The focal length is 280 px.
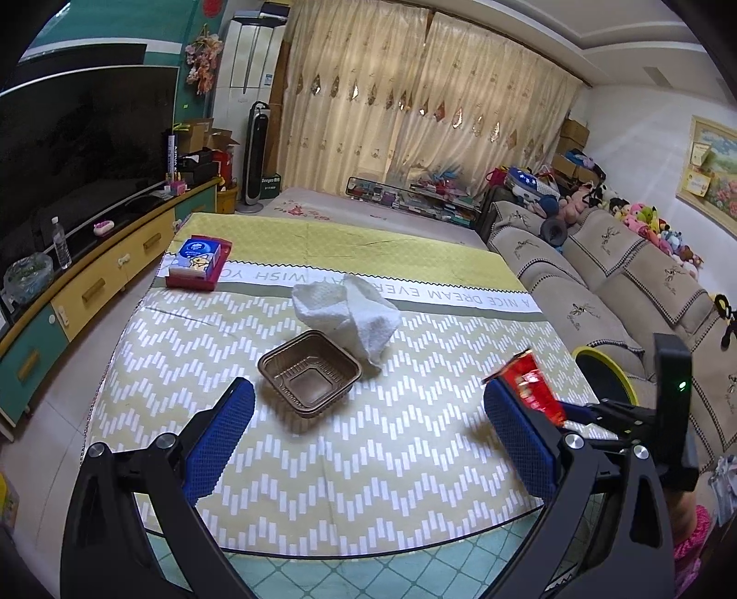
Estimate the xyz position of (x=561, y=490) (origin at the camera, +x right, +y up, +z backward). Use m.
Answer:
(0.047, -0.045, -0.044)

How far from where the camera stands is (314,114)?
2281 mm

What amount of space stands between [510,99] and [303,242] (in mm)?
2905

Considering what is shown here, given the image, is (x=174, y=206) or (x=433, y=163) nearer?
(x=174, y=206)

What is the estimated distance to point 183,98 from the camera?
4.686 ft

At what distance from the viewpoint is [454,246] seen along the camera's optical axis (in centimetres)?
51.6

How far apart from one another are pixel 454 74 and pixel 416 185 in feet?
4.142

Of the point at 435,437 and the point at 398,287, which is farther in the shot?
the point at 398,287

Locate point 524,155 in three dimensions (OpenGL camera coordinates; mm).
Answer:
(1659, 1544, -2328)

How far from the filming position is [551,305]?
4.096ft

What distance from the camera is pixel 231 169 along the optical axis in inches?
78.82

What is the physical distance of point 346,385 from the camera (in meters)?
0.225

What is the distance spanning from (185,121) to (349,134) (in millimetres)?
1565

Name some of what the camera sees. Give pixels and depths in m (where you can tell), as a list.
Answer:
- sofa (622,286)
- TV cabinet (92,286)
- crumpled white tissue (355,318): 0.248 m
- brown plastic tray (310,373): 0.248 m
- patterned tablecloth (415,443): 0.223 m

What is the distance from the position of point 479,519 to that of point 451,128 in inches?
117.29

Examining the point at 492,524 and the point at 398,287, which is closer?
the point at 492,524

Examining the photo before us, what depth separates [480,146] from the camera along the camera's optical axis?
238.2 centimetres

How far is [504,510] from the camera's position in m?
0.176
